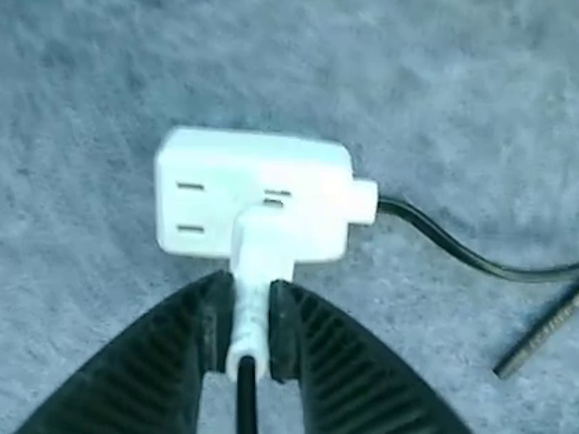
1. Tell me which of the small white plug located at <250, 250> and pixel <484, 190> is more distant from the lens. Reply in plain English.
Checking the small white plug located at <250, 250> against pixel <484, 190>, the farther from the camera turns out to be pixel <484, 190>.
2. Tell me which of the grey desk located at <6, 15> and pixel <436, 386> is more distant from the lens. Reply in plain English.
Checking the grey desk located at <6, 15> against pixel <436, 386>, the farther from the camera turns out to be pixel <436, 386>.
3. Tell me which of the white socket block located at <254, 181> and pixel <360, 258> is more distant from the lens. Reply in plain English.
Checking the white socket block located at <254, 181> against pixel <360, 258>, the farther from the camera turns out to be pixel <360, 258>.
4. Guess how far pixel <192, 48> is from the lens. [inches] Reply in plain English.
Pixel <192, 48> lies at roughly 6.1 in from the camera.
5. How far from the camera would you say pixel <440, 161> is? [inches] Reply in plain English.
The depth of pixel <440, 161> is 6.5 in.
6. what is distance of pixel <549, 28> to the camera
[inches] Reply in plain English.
The z-distance from the camera to pixel <549, 28> is 5.8 in.
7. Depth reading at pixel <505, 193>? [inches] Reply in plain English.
Looking through the camera, pixel <505, 193> is about 6.6 in away.
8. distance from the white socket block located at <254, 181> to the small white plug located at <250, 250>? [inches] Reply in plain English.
distance from the white socket block located at <254, 181> to the small white plug located at <250, 250> is roughly 0.7 in
